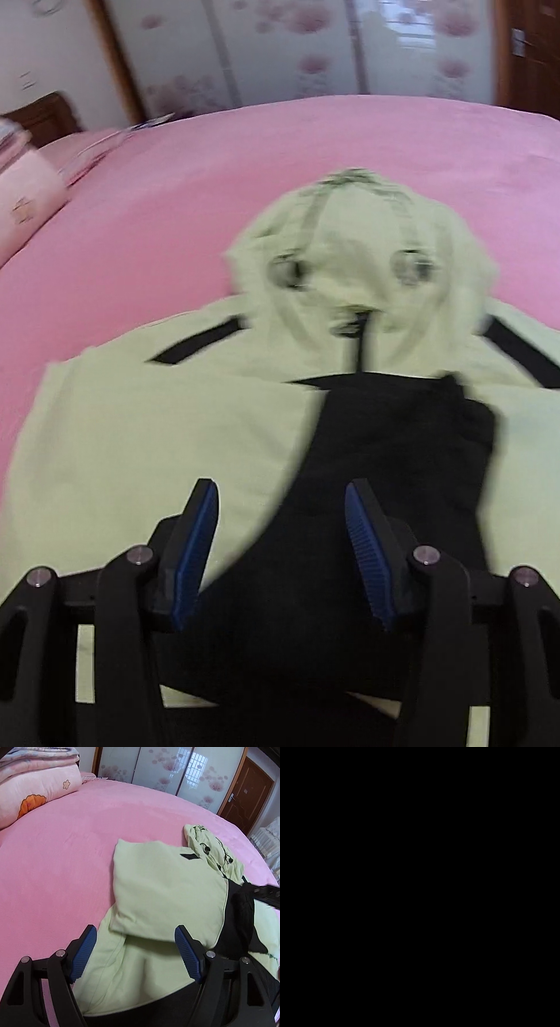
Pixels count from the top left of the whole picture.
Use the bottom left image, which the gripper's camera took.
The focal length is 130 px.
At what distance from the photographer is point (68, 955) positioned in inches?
2.63

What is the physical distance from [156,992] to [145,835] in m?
0.356

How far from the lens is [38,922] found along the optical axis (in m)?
0.144

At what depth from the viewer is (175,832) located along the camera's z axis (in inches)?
16.81

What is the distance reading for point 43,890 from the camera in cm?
17.6

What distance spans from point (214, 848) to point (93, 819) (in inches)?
15.79

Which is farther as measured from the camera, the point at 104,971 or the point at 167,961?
the point at 167,961

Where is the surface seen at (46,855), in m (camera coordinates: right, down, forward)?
(-0.197, -0.071, 0.227)

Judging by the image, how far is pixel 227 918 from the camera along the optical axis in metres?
0.213

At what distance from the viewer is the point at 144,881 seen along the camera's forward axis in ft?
0.675

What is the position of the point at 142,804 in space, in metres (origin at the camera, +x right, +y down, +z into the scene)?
(0.015, -0.407, 0.569)

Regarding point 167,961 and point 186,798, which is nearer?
point 167,961

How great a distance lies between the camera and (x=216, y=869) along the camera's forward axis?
1.044ft

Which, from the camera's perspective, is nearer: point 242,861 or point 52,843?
point 52,843

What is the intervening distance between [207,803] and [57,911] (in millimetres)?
2192

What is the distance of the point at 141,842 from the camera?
0.325 meters

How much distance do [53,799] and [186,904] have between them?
0.753 meters

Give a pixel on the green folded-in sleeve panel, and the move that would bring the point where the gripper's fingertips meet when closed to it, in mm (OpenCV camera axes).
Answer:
(164,889), offset (44, -37, 75)
